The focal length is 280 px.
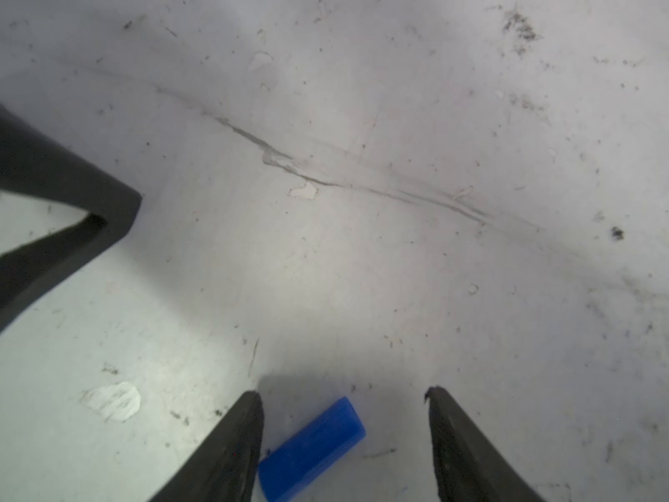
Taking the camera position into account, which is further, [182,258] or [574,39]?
[574,39]

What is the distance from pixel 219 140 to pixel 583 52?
0.572ft

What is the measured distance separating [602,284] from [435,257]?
0.243 feet

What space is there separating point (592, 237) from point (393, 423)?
0.11 metres

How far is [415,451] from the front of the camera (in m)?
0.10

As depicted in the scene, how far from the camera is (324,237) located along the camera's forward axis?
10.9cm

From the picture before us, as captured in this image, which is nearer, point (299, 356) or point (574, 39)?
point (299, 356)

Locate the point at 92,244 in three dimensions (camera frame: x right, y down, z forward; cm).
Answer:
(-6.6, -0.2, 7.9)

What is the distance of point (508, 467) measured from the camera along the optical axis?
62 millimetres

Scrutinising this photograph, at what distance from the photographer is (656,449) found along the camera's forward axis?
4.31 inches

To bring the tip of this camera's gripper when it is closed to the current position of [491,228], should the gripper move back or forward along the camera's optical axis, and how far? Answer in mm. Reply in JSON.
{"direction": "forward", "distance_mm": 20}

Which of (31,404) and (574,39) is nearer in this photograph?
(31,404)

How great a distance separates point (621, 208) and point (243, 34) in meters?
0.18

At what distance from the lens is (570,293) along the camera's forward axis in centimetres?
11.5

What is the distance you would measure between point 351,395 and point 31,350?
0.11 m

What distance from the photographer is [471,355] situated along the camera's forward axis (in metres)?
0.11

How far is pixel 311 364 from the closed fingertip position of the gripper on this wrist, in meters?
0.02

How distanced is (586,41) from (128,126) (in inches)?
8.28

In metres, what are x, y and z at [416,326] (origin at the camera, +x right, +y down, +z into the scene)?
(0.032, 0.027, 0.108)

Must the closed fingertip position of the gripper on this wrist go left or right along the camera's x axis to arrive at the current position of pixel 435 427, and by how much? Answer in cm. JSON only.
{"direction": "right", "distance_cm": 3.0}

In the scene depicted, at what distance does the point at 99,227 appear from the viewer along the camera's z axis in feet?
0.26

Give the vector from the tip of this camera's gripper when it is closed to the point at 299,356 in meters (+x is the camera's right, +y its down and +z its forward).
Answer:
(-0.014, -0.012, 0.008)

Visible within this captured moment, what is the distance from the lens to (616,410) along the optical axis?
110 millimetres

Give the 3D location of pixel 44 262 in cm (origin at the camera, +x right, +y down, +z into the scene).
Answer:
(-6.9, 0.3, 6.9)

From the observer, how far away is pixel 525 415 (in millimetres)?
107
